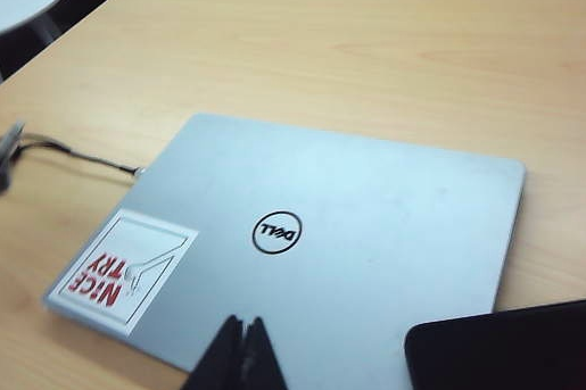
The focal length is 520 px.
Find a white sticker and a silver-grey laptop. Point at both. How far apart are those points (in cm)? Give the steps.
White sticker: pixel (115, 279), depth ~ 40.6 cm
Silver-grey laptop: pixel (346, 239), depth ~ 38.1 cm
Gap across the image ~ 18.2 cm
Depth gap = 40.6 - 38.1 = 2.5 cm
Straight-line distance = sqrt(gap across the image**2 + depth gap**2) = sqrt(18.2**2 + 2.5**2) = 18.4 cm
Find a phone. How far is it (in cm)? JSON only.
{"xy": [578, 355], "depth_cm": 28.8}
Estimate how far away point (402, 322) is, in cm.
32.5
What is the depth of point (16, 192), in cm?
55.0
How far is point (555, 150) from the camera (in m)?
0.42
